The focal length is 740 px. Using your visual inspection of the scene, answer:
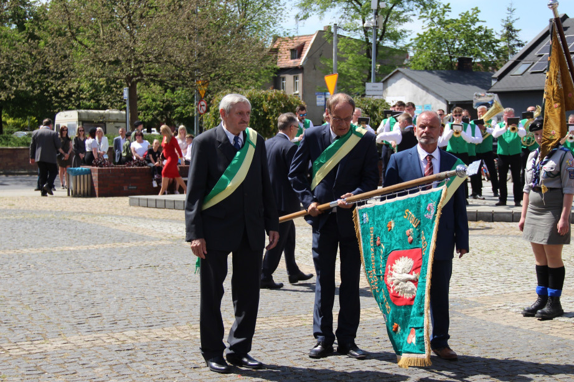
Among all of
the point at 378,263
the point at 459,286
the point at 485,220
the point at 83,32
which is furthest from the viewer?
the point at 83,32

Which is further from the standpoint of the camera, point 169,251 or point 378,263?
point 169,251

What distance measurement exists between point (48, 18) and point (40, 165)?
1213 cm

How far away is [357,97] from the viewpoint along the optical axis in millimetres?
29042

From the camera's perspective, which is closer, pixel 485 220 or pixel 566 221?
pixel 566 221

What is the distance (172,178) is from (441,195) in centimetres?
1424

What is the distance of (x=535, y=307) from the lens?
6740 millimetres

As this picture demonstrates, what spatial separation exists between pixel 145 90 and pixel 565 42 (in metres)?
31.0

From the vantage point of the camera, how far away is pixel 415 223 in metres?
4.84

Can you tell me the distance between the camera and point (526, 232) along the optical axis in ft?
22.5

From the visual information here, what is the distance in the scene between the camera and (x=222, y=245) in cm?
512

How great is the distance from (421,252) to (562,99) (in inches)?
96.4

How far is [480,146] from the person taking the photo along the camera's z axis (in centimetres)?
1639

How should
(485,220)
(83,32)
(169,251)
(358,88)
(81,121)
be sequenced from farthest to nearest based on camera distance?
(358,88), (81,121), (83,32), (485,220), (169,251)

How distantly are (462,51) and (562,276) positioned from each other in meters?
60.7

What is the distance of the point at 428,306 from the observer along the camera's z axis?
182 inches

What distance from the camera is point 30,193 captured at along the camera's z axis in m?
20.9

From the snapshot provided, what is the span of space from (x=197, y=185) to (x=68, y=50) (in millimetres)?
26726

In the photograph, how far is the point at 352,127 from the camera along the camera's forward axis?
5615 mm

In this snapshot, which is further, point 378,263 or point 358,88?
point 358,88

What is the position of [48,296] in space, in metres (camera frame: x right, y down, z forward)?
(-2.41, 1.07, 7.52)

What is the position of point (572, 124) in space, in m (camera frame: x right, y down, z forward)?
(5.63, -1.32, 14.57)

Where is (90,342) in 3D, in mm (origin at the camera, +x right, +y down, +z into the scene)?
(-1542, 1190, 5821)
